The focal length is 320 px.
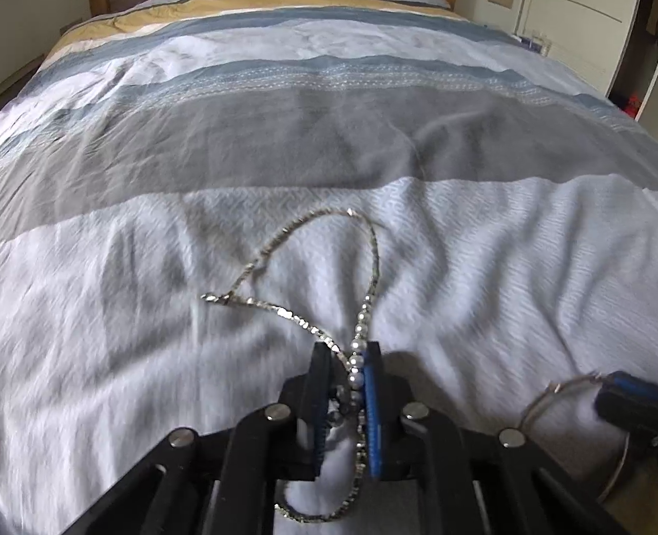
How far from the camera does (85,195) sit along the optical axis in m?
0.165

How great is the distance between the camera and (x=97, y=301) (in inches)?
4.75

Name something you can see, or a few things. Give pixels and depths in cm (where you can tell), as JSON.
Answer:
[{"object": "bed", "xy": [505, 230], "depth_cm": 15.7}, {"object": "necklace", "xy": [300, 276]}]

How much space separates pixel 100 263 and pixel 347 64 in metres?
0.324

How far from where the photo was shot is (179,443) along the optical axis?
0.210 ft

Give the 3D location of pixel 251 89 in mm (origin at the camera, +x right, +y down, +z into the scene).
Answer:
(-77, -171, 263)

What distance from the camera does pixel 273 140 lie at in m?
0.202

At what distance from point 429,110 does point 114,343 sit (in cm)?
27.5

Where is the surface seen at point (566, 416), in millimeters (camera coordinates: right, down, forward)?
(104, 66, 98)

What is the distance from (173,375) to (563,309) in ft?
0.604

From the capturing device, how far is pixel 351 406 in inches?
4.19

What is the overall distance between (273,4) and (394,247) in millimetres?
1042

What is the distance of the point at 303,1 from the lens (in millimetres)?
758

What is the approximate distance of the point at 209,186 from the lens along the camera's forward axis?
16.9 cm

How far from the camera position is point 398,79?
28.2 cm

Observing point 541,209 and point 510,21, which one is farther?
point 510,21

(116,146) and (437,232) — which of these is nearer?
(437,232)

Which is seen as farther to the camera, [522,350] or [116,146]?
[116,146]
